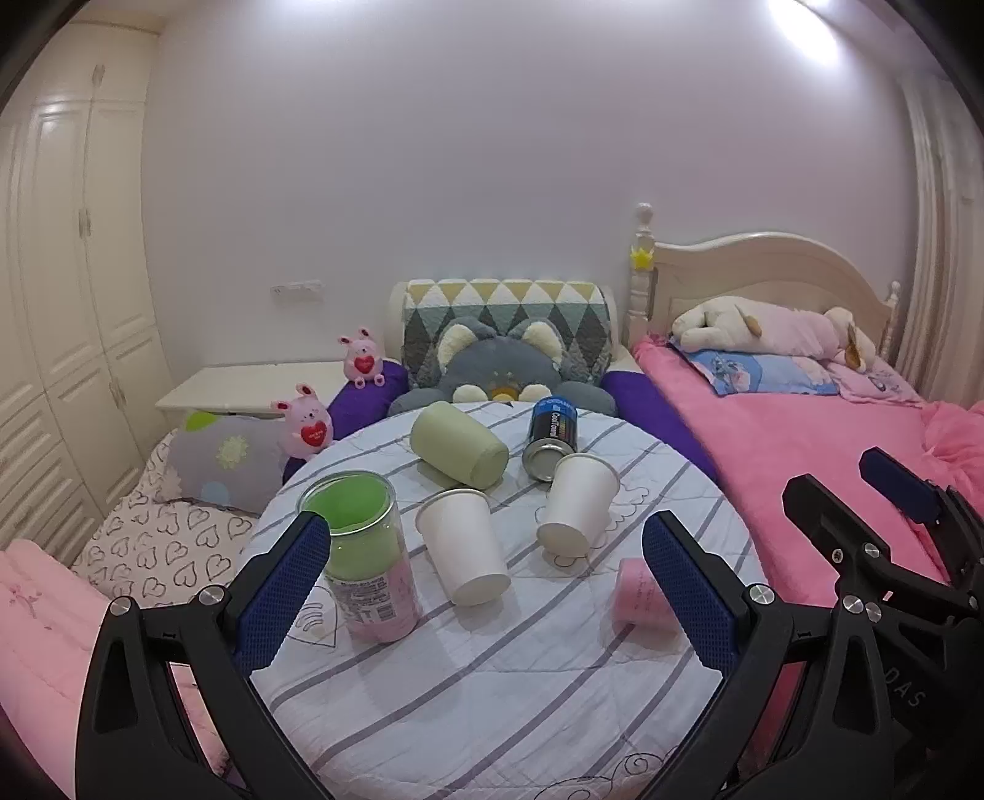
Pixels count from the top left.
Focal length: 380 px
**For the pink cup to be deleted by the crop, which half of the frame should be trimmed off, right or left?
[A] left
[B] right**
[B] right

**If one arm comes in from the left edge of the photo and another from the right, which arm is farther from the pink cup, left or right?
[A] left
[B] right**
[A] left

